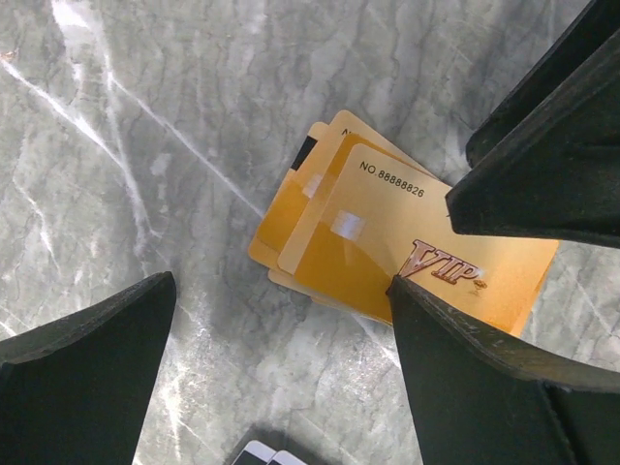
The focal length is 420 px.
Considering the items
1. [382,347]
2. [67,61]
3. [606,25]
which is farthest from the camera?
[382,347]

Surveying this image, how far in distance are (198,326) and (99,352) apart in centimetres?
6.5

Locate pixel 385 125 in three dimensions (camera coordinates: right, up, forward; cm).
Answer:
(2.7, 3.8, 15.0)

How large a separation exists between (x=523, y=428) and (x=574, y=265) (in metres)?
0.126

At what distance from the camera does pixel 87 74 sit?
0.139 metres

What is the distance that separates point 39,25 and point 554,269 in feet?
0.675

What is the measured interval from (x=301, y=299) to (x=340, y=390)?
0.136 feet

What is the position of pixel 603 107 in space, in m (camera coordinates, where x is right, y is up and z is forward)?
(0.060, 0.026, 0.087)

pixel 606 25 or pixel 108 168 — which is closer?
pixel 606 25

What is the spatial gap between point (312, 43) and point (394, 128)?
0.135 ft

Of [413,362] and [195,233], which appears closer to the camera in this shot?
[413,362]

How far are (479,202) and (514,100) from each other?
4.4 cm

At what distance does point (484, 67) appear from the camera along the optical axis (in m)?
0.150

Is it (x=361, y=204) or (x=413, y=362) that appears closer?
(x=413, y=362)

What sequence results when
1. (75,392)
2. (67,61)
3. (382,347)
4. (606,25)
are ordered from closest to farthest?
(75,392), (606,25), (67,61), (382,347)

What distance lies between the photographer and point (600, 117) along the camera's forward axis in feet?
0.290

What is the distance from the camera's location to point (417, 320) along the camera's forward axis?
0.117 metres

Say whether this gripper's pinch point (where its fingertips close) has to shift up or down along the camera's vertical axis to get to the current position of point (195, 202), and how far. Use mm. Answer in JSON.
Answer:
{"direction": "up", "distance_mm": 29}

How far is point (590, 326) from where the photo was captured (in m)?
0.171

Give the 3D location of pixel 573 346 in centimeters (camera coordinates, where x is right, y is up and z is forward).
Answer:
(10.7, -4.6, 17.2)

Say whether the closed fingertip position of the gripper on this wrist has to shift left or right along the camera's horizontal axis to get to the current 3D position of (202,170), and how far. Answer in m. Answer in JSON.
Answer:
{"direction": "left", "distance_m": 0.028}

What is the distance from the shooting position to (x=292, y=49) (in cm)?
14.3

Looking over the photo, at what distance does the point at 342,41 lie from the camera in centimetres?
14.4

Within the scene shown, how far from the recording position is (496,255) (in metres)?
0.155

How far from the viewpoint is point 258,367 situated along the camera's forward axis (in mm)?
162

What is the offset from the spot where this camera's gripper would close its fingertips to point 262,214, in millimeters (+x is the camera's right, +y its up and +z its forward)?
(-7, 25, 3)

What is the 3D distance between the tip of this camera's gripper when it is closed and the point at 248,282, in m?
0.014
